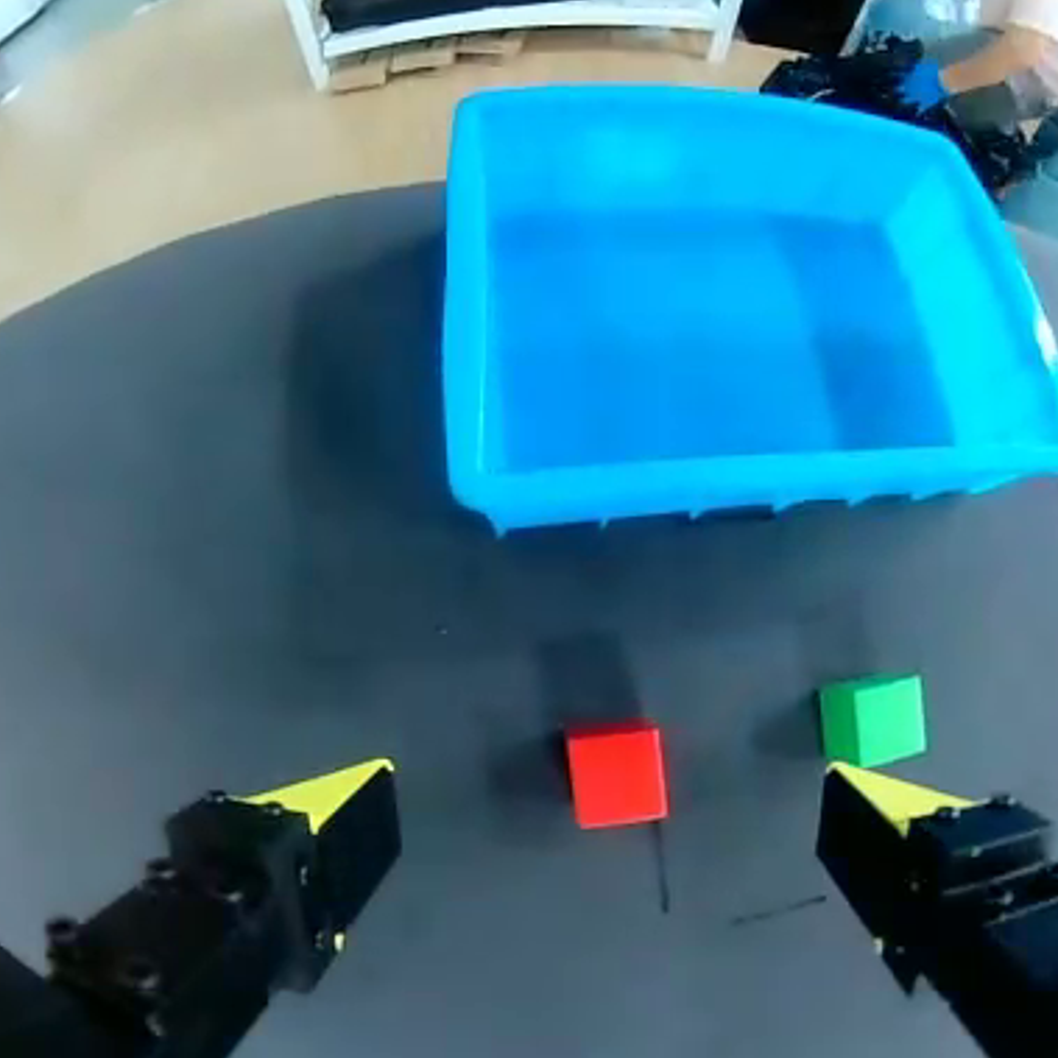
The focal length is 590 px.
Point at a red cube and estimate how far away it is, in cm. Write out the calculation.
Position in the image: (615, 760)
Opposite edges: (570, 781), (662, 769)
Apparent span = √((662 − 570)² + (781 − 769)²) = 93 px
True span ≈ 2.9 cm
Distance = focal length × true span / apparent span = 590 × 2.9 / 93 = 18.4 cm
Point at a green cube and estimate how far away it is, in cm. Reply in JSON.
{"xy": [875, 724], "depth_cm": 18.6}
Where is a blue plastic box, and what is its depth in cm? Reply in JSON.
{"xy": [727, 300], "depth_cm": 23.5}
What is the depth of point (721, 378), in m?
0.23
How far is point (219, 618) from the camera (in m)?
0.20
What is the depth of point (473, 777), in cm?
20.1
